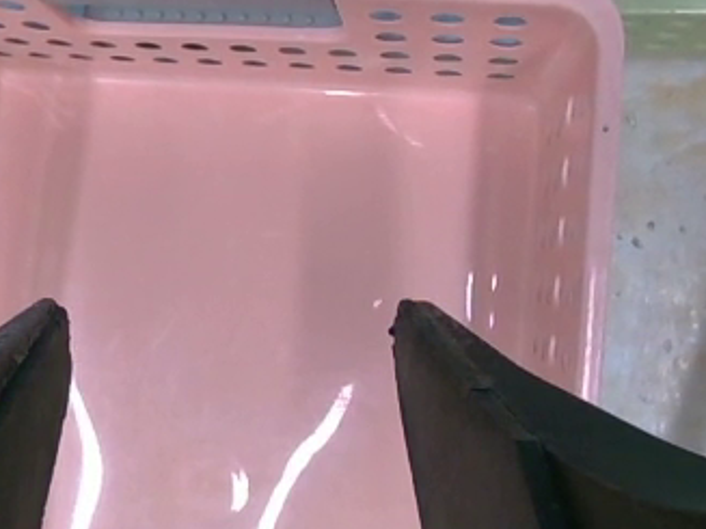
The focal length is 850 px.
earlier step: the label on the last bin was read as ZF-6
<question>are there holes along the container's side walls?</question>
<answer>yes, there are rows of small holes in its walls.</answer>
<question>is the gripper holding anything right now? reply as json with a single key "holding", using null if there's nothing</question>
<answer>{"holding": null}</answer>
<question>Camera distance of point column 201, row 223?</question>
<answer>284 millimeters</answer>
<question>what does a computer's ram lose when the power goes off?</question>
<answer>the data stored in it</answer>
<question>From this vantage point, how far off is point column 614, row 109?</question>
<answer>186 millimeters</answer>
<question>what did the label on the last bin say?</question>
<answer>ZF-6</answer>
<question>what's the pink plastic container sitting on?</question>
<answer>it's sitting on a greyish, stained surface.</answer>
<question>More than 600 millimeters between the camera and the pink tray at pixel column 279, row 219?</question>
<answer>no</answer>
